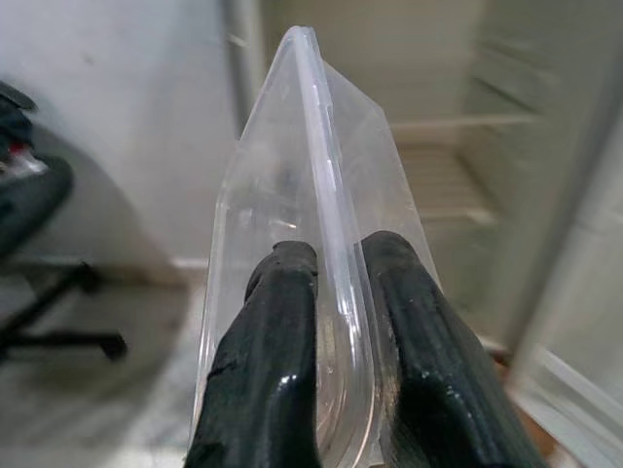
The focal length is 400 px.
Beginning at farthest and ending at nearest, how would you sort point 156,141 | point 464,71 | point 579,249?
point 156,141, point 464,71, point 579,249

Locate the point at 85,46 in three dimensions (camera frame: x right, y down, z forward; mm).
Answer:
(-507, -407, 877)

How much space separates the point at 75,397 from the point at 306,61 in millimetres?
1079

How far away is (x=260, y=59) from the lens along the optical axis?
42.3 centimetres

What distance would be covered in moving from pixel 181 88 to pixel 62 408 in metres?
0.789

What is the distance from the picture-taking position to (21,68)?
2.985ft

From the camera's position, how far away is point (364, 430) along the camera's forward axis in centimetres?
7.3

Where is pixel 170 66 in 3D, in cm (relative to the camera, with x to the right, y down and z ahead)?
(-31.9, -36.6, 88.7)

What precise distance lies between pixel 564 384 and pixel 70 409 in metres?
0.998

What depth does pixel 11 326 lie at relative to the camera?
0.997m

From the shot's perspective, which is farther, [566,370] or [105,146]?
[105,146]

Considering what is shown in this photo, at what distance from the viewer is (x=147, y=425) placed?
0.878 meters

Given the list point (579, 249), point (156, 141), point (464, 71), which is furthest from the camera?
point (156, 141)

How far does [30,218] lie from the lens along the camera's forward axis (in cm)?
81.2

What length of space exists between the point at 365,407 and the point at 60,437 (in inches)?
41.63

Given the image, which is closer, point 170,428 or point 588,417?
point 588,417

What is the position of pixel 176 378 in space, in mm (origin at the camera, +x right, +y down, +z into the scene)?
(-334, 366, 968)

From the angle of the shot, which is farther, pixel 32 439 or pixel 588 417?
pixel 32 439

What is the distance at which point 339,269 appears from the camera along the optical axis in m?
0.082

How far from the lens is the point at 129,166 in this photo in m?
1.019

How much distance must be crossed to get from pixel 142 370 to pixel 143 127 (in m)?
0.603

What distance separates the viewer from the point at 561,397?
0.544 meters
